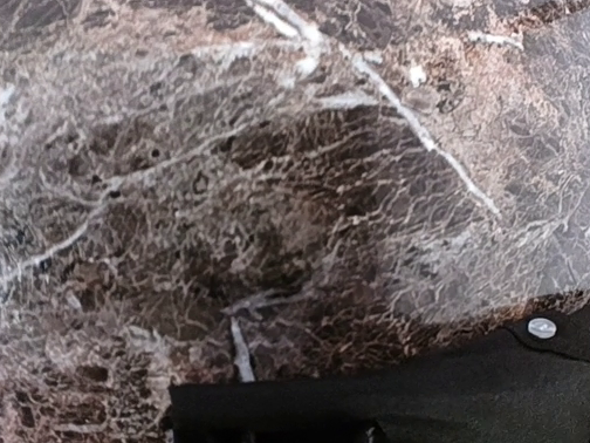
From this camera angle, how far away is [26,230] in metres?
0.08

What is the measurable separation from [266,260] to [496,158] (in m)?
0.10

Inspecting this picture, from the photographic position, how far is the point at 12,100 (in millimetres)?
80

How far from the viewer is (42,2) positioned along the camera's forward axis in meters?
0.08

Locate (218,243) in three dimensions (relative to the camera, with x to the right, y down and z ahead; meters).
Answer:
(-0.019, 0.005, 0.099)

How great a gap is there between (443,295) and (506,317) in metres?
0.04

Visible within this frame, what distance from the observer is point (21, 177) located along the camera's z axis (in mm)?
81

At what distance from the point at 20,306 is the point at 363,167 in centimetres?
10.1

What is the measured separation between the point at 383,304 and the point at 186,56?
9.0 cm

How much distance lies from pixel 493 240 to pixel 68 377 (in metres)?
0.15

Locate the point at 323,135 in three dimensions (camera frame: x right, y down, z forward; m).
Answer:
(0.008, -0.024, 0.113)

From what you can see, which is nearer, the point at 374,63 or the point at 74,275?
the point at 74,275

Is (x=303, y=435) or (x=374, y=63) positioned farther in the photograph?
(x=374, y=63)

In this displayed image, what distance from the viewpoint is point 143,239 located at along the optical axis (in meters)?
0.09

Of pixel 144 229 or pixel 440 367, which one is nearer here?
pixel 144 229

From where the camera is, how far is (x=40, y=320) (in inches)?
3.18

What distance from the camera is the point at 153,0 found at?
95 millimetres

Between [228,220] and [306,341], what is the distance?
1.54 inches

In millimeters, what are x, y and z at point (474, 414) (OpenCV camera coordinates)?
(62, 66, 118)

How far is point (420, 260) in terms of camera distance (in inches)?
4.90

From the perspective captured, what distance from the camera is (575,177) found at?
0.17m
